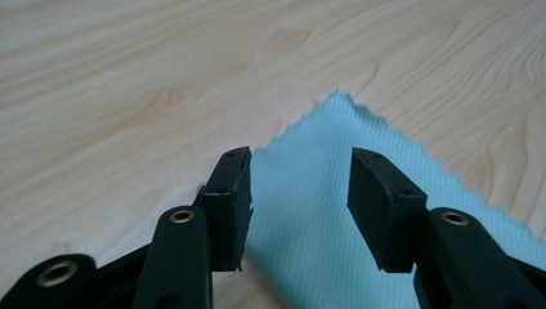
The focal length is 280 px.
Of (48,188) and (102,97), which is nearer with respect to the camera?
(48,188)

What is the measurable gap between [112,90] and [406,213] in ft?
0.635

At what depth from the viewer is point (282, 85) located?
0.201 m

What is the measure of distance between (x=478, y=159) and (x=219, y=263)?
180 mm

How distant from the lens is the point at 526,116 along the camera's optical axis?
20.0cm

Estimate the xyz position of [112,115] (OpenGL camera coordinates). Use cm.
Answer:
(-10.2, 2.5, -17.9)

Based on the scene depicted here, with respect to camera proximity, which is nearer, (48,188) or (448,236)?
(448,236)

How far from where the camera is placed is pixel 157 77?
19.7cm

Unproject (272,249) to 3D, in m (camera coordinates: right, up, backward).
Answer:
(0.000, -0.049, -0.142)

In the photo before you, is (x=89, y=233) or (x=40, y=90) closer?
(x=89, y=233)

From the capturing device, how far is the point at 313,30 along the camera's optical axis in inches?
9.28

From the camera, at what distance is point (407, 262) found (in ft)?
0.255

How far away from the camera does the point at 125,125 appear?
0.176 metres

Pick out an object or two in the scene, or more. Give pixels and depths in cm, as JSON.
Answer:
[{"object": "cloth", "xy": [309, 219], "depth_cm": 15.1}]

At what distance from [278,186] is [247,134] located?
0.131ft

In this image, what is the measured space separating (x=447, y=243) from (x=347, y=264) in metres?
0.088

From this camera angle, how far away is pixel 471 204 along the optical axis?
0.161 m

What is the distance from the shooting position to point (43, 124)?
0.564ft
